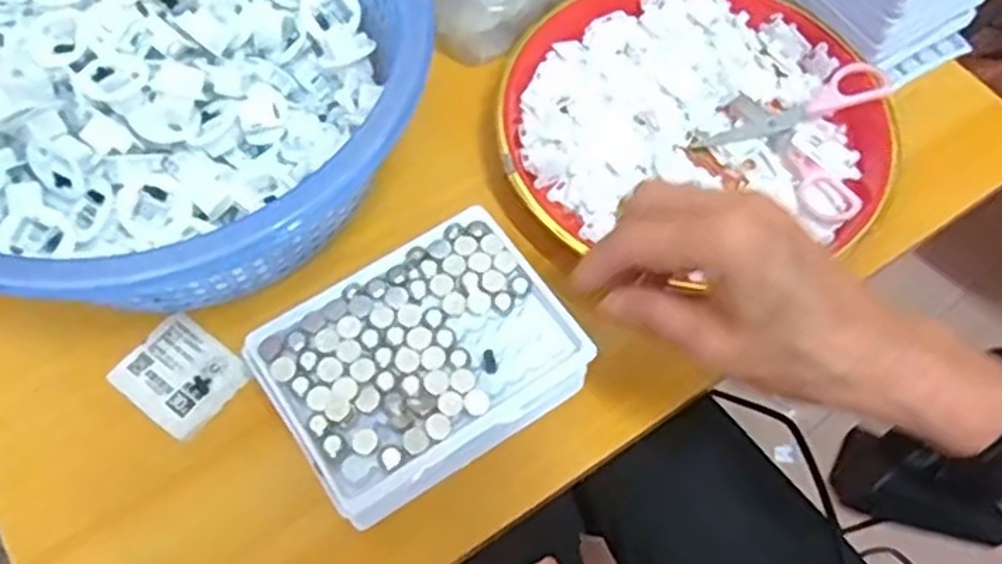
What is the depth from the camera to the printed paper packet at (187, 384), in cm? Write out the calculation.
Edge pixels: (215, 337), (143, 413)
Real size across the view ≈ 5.3 cm
Size in the image = √((215 - 143)² + (413 - 337)²) = 105 px
Focal length ≈ 840 px
Distance from the camera = focal length × real size / size in the image = 840 × 5.3 / 105 = 42.4 cm
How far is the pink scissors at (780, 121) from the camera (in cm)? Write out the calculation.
Edge pixels: (688, 147), (897, 86)
Real size across the view ≈ 12.4 cm
Size in the image = √((897 - 688)² + (147 - 86)²) = 218 px
Distance from the camera = focal length × real size / size in the image = 840 × 12.4 / 218 = 47.8 cm
